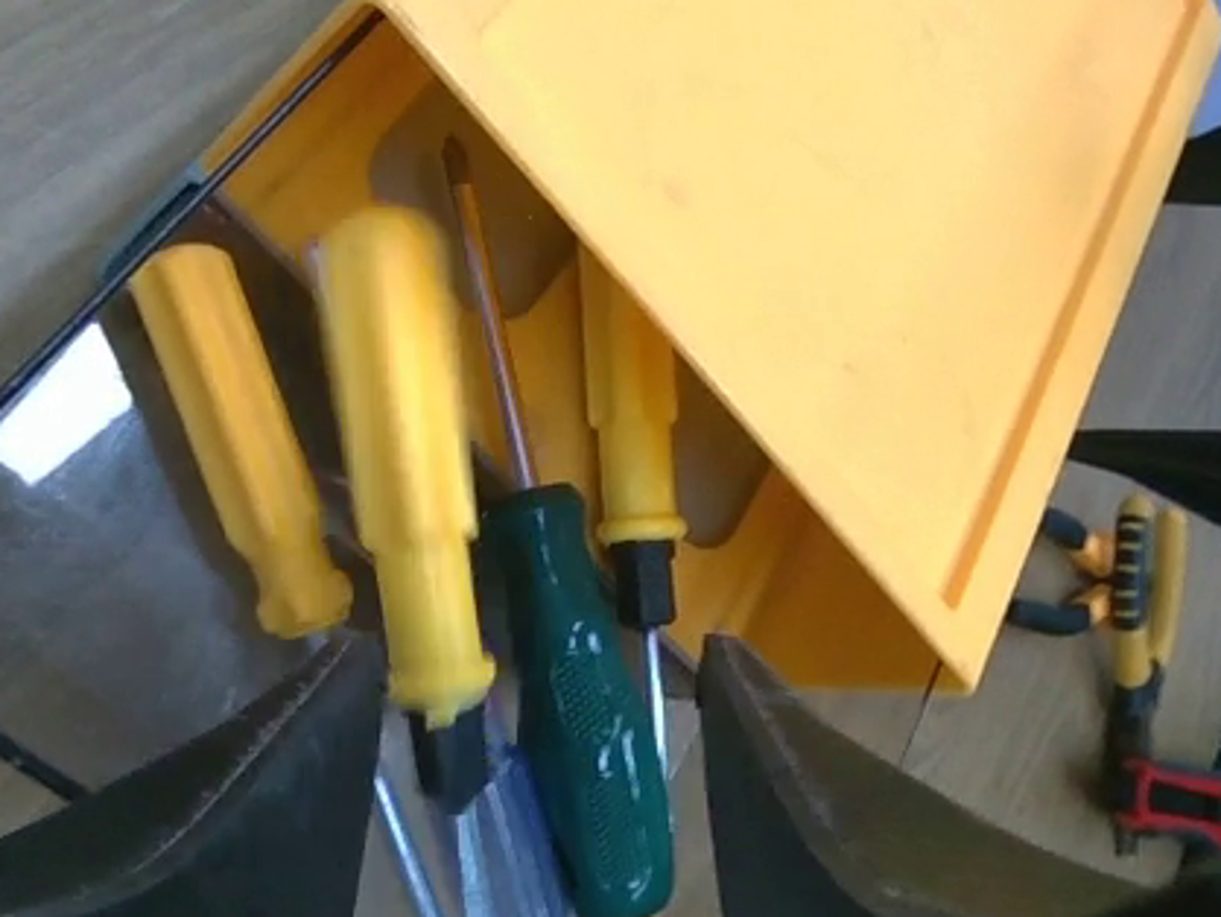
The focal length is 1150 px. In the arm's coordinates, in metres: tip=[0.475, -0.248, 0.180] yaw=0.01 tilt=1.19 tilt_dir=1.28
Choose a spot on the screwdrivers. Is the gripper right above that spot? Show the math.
Screwdrivers: at (395, 427)
Spot straight below the gripper: (170, 703)
Error right in the picture ≈ -0.004 m
Error up in the picture ≈ 0.038 m
Picture right, in the arm's axes = (cos(yaw), sin(yaw)) = (cos(0.01), sin(0.01)) = (1.000, 0.010)
Picture up, in the arm's axes = (-sin(yaw), cos(yaw)) = (-0.010, 1.000)
Move = error right × picture right + error up × picture up = -0.004 × (1.000, 0.010) + 0.038 × (-0.010, 1.000) = (-0.004, 0.038) m
New position = tip + move = (0.475, -0.248) + (-0.004, 0.038) = (0.471, -0.210) m
Length of the move = √((-0.004)² + 0.038²) = 0.038 m
Lined up (within 0.02 m)? 0.038 ≥ 0.02, so no
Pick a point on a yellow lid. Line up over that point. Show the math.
Yellow lid: at (810, 179)
Spot straight below the gripper: (170, 703)
Error right in the picture ≈ 0.064 m
Error up in the picture ≈ 0.090 m
Picture right, in the arm's axes = (cos(yaw), sin(yaw)) = (cos(0.01), sin(0.01)) = (1.000, 0.010)
Picture up, in the arm's axes = (-sin(yaw), cos(yaw)) = (-0.010, 1.000)
Move = error right × picture right + error up × picture up = 0.064 × (1.000, 0.010) + 0.090 × (-0.010, 1.000) = (0.063, 0.091) m
New position = tip + move = (0.475, -0.248) + (0.063, 0.091) = (0.538, -0.157) m
Length of the move = √(0.063² + 0.091²) = 0.111 m
Lined up to begin with (within 0.02 m)? 0.111 ≥ 0.02, so no
